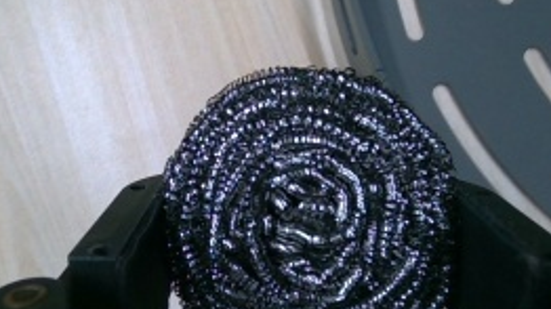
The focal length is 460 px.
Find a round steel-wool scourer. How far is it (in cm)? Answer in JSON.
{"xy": [310, 192], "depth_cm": 6.9}
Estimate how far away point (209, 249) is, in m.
0.071
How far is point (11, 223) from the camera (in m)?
0.206
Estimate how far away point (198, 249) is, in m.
0.072
